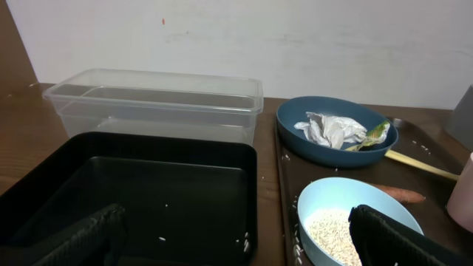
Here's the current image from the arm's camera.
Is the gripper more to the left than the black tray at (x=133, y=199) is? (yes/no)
No
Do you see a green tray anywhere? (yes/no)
No
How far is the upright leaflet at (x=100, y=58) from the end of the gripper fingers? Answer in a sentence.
I don't see an upright leaflet.
